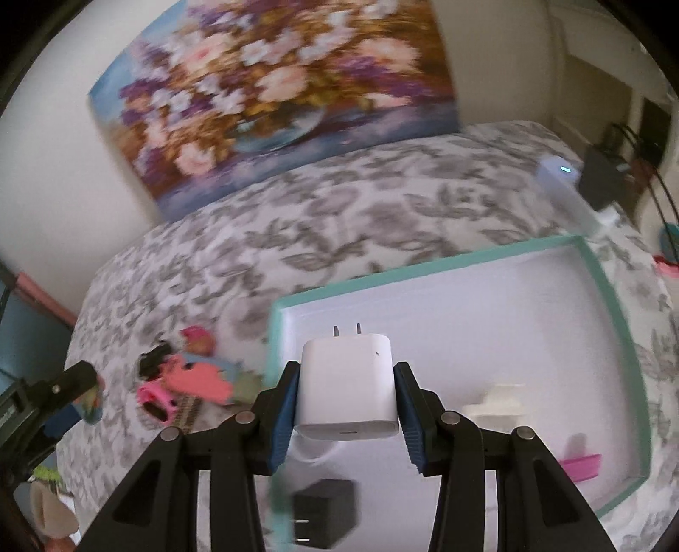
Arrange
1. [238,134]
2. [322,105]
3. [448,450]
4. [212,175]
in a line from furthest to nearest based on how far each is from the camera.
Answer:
[212,175] → [238,134] → [322,105] → [448,450]

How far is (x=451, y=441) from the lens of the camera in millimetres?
67

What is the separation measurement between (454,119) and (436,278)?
29.3 centimetres

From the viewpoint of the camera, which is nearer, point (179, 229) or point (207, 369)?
point (207, 369)

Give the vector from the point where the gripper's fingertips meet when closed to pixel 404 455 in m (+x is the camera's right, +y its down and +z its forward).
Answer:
(0.041, 0.075, 0.029)

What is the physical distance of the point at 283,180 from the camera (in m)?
0.381

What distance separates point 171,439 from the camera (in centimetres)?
6.1

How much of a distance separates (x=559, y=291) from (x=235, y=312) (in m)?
0.328

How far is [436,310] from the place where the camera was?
0.204 meters

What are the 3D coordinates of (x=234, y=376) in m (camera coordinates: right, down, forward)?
(-0.099, 0.070, 0.213)

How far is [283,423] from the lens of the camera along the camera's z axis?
0.081 m

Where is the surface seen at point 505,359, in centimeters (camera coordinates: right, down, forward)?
(12.2, 4.6, 16.7)

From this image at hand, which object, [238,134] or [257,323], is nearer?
[257,323]

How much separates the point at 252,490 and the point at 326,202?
1.033 feet

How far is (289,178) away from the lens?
1.242 feet

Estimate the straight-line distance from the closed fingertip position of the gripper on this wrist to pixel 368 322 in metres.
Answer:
0.092

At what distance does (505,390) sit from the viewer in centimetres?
13.3

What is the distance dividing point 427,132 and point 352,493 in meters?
0.454

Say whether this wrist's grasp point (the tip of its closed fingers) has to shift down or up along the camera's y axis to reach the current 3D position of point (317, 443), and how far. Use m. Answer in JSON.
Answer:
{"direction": "down", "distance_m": 0.075}

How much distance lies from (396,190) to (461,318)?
0.177m

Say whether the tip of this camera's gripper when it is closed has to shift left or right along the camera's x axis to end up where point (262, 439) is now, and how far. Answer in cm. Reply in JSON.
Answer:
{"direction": "left", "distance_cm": 2.7}

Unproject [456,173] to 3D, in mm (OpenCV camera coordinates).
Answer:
(141, -158, 279)

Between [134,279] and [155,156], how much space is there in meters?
0.255

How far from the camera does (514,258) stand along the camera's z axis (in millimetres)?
190

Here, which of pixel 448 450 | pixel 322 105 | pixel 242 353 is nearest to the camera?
pixel 448 450

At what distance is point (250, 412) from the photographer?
80 millimetres

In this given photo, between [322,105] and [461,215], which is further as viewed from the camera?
[322,105]
